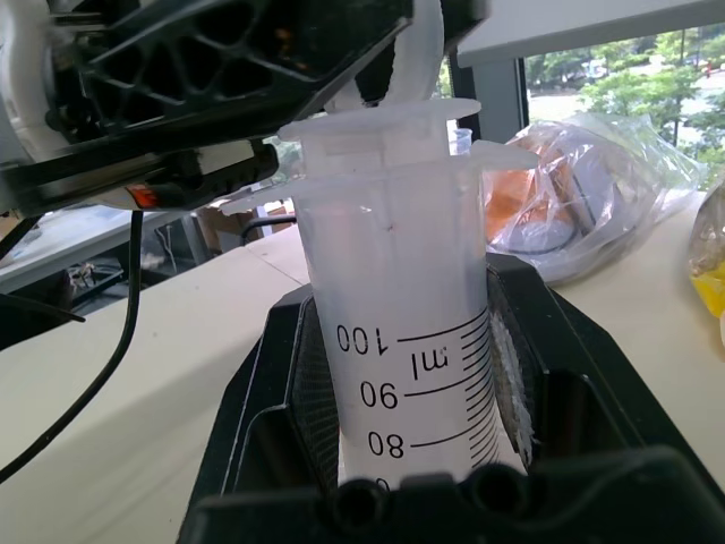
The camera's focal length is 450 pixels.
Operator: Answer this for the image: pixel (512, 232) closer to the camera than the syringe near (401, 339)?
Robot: no
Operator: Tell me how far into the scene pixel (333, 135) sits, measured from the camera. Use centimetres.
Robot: 7 cm
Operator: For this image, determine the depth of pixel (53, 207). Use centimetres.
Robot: 9 cm
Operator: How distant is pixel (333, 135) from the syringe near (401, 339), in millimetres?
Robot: 35 mm
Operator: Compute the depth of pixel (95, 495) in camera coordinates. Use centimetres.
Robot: 26 cm
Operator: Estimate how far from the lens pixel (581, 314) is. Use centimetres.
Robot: 7 cm
